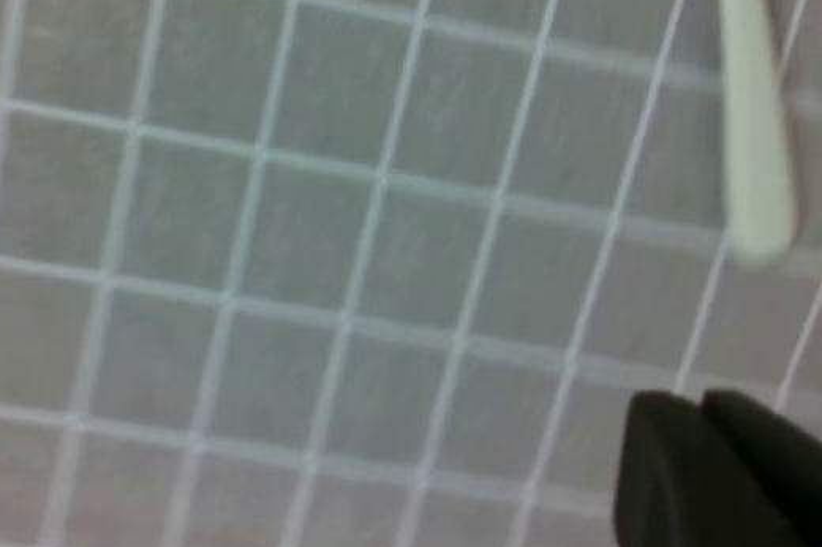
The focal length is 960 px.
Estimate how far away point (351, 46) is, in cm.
29.1
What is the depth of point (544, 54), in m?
0.30
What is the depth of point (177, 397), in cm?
31.5
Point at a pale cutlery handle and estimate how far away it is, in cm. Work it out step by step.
Position in the image: (756, 147)
Opposite edges: (725, 97), (780, 93)
Apparent span = √((780 - 725)² + (97 - 93)²) = 55 px
Physical span ≈ 1.7 cm
Distance = focal length × physical span / apparent span = 960 × 1.7 / 55 = 29.7 cm
